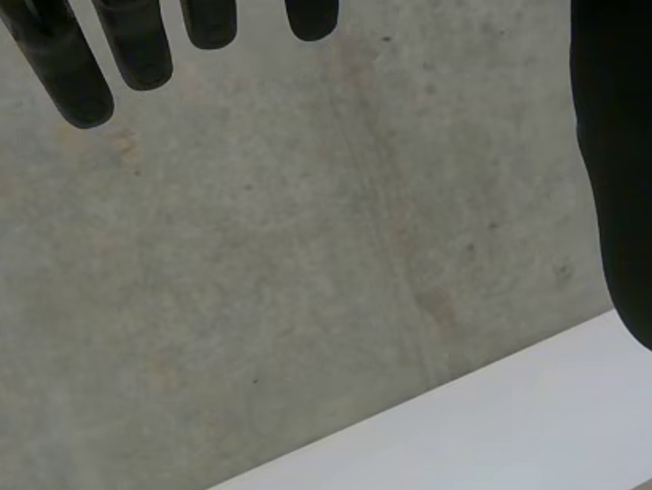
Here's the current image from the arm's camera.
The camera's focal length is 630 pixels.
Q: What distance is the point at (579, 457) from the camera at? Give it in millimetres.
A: approx. 586 millimetres
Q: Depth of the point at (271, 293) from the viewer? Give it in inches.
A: approx. 29.1 inches
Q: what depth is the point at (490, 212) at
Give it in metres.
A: approx. 0.789 metres
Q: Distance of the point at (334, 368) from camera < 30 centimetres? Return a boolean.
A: false
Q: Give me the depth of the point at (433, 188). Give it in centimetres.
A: approx. 76.9 centimetres
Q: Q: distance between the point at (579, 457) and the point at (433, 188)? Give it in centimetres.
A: approx. 34.5 centimetres
